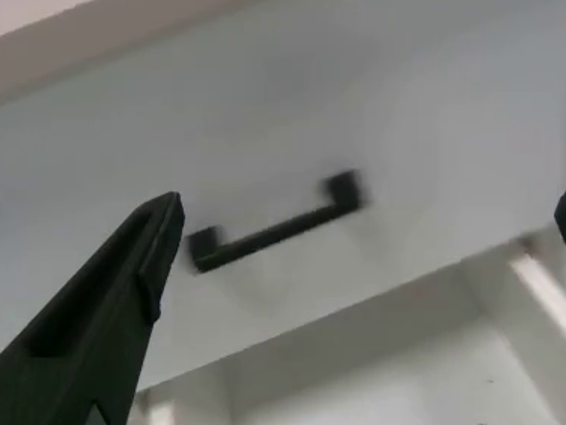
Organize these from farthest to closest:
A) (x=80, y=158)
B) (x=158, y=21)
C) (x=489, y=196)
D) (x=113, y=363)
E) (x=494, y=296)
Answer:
(x=494, y=296)
(x=489, y=196)
(x=80, y=158)
(x=158, y=21)
(x=113, y=363)

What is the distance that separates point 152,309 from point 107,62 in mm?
161

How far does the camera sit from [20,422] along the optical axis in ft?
0.23

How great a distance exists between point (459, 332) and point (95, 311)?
0.48 meters

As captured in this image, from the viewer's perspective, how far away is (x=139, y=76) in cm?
24.2

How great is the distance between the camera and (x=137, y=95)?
0.25 m

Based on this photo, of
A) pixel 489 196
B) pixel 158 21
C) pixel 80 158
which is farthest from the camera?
pixel 489 196

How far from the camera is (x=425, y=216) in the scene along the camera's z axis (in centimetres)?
32.4

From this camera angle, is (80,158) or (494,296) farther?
(494,296)

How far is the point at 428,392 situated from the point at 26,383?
0.46m

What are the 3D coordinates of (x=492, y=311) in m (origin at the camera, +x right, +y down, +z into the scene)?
(0.212, 0.099, 0.476)

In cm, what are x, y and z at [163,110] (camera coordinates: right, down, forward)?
(-5.8, -4.9, 25.4)

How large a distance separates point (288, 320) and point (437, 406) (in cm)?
20.5

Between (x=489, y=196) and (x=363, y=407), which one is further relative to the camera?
(x=363, y=407)

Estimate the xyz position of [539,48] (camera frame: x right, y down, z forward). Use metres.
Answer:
(0.143, -0.091, 0.267)

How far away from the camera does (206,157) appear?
10.76 inches

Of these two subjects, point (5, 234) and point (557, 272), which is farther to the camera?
point (557, 272)

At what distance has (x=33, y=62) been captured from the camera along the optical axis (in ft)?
0.71

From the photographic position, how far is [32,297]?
1.007 feet

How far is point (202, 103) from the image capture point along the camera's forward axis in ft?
0.84

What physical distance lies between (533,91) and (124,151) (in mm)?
232

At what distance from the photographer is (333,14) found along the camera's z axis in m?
0.24
